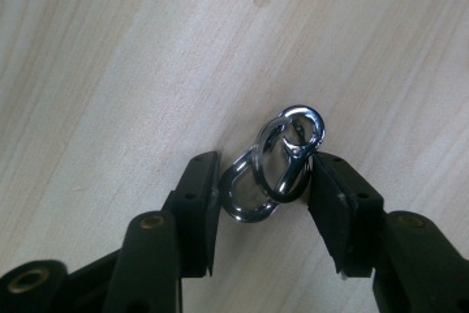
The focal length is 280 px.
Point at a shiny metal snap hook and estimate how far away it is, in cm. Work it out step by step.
Location: (296, 151)
Endpoints: (252, 145), (304, 189)
Size in the image = √((304 - 252)² + (189 - 145)²) = 68 px
Actual size ≈ 2.2 cm
Distance from the camera = focal length × actual size / size in the image = 280 × 2.2 / 68 = 9.1 cm
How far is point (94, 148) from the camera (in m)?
0.109
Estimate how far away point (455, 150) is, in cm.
11.1
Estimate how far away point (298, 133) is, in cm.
9.2
